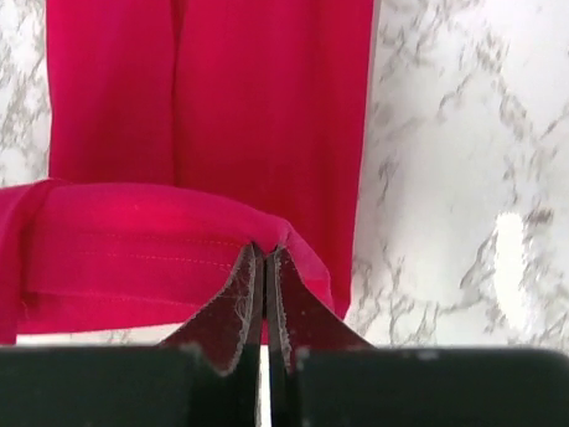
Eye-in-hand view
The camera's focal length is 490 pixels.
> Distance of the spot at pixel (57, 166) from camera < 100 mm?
no
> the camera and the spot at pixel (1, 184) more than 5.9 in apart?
yes
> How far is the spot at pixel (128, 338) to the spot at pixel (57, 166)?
approx. 12.2 cm
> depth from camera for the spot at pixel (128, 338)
approx. 32.0 cm
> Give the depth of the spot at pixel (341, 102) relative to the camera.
approx. 26.2 cm
